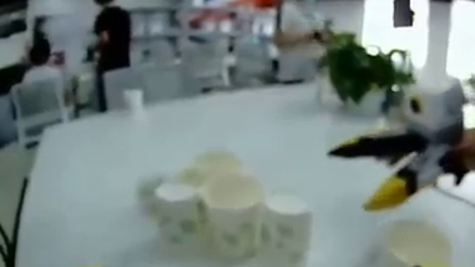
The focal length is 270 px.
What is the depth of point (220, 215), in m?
0.279
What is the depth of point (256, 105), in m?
1.039
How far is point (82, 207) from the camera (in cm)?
38.5
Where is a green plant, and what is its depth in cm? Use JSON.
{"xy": [358, 70], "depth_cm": 82.0}
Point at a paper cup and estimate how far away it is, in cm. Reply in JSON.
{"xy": [231, 194], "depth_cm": 29.8}
